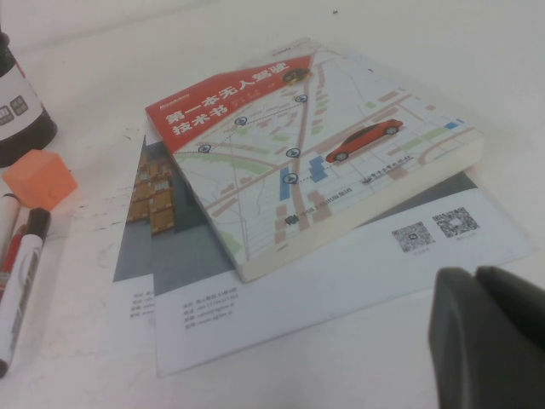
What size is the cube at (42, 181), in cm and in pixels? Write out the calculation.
Actual size ≈ 4.6 cm
Edge pixels: (22, 157), (59, 201)
Size in the image = sqrt((59 - 22)^2 + (201 - 157)^2) = 57 px
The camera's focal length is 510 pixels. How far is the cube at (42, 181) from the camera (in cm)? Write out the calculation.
Distance = focal length * actual size / size in the image = 510 * 4.6 / 57 = 41.2 cm
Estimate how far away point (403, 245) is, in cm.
31.2
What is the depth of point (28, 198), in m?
0.431
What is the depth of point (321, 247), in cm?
32.5
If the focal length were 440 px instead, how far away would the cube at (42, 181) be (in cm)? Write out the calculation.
Distance = focal length * actual size / size in the image = 440 * 4.6 / 57 = 35.5 cm
